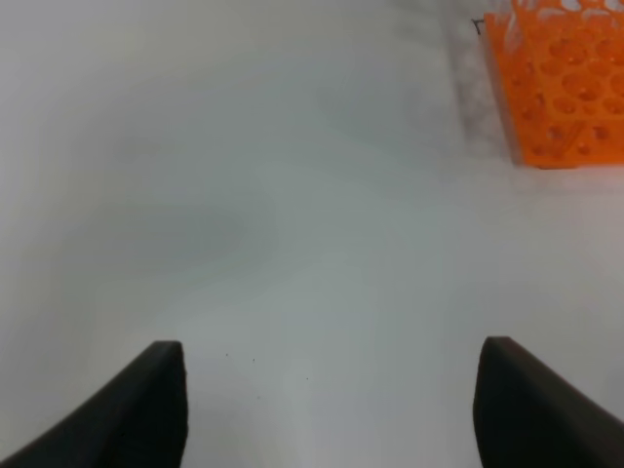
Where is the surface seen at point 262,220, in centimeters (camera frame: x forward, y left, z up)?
(41.8, 3.9, 1.2)

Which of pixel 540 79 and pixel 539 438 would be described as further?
pixel 540 79

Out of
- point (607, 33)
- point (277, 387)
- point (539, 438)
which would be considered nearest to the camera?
point (539, 438)

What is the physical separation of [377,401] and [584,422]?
251mm

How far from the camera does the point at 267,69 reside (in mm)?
519

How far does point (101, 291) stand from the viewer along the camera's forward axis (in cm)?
37.9

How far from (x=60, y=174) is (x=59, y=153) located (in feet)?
0.071

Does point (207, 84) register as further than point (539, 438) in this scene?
Yes

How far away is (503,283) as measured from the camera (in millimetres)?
393

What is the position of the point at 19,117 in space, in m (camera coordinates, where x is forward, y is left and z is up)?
(0.472, 0.235, 0.095)

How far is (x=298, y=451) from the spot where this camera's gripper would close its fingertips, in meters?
0.217

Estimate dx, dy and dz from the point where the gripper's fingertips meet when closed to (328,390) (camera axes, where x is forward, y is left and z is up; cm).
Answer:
(22.0, -0.3, -5.9)

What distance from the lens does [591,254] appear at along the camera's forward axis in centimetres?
41.0

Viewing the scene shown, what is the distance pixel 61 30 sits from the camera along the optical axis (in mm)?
540

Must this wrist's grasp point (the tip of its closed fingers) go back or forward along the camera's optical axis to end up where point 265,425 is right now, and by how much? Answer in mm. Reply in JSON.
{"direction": "forward", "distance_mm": 206}

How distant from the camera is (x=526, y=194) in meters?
0.441

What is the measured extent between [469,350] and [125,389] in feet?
0.936

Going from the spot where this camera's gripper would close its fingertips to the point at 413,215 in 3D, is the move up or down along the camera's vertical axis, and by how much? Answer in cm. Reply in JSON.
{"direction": "up", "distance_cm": 4.6}

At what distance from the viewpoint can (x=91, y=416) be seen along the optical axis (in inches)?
3.70

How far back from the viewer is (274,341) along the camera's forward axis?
361mm

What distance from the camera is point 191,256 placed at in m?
0.397

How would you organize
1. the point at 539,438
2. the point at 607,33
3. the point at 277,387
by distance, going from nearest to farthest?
the point at 539,438 < the point at 277,387 < the point at 607,33

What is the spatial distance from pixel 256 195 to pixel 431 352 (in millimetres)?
168

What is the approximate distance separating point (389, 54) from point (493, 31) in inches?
3.58

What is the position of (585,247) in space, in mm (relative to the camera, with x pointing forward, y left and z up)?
(413, -186, -7)

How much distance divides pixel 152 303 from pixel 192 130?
15.9 centimetres
